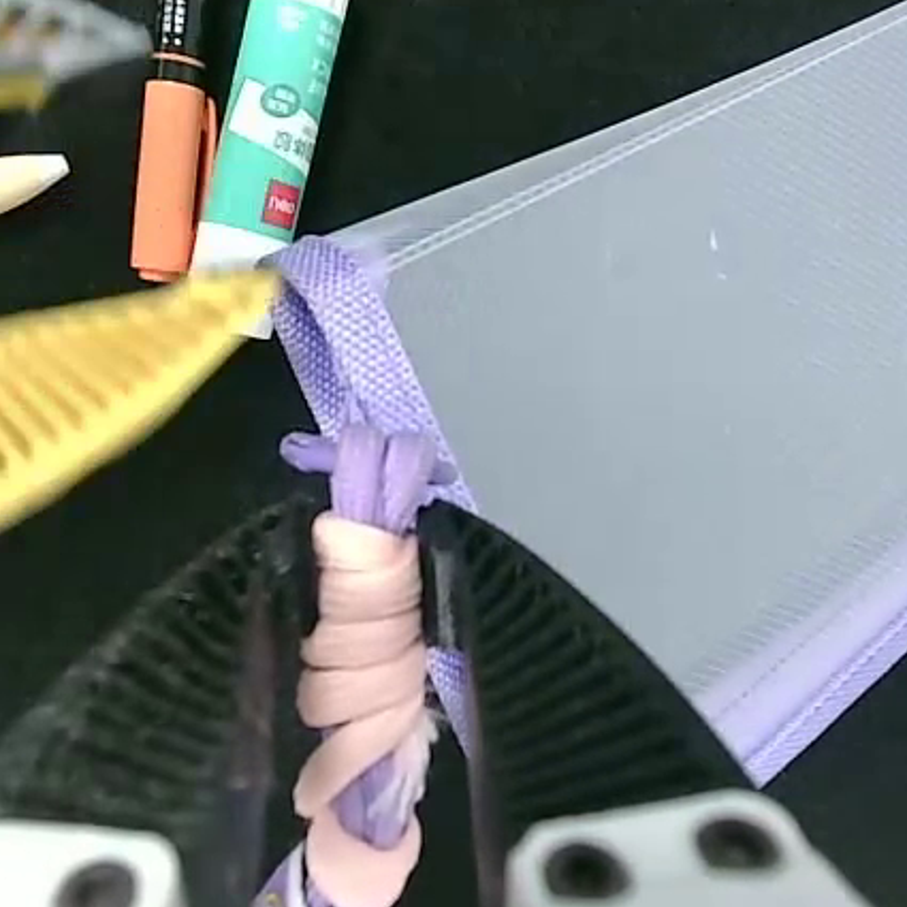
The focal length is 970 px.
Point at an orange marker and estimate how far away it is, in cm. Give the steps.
Location: (176, 107)
Endpoints: (146, 89), (206, 94)
Apparent size = √((206 − 146)² + (94 − 89)²) = 60 px
Actual size ≈ 1.2 cm
Depth = focal length × actual size / apparent size = 970 × 1.2 / 60 = 19.4 cm
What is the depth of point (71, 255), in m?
0.21
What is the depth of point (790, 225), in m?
0.22
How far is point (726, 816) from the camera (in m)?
0.08
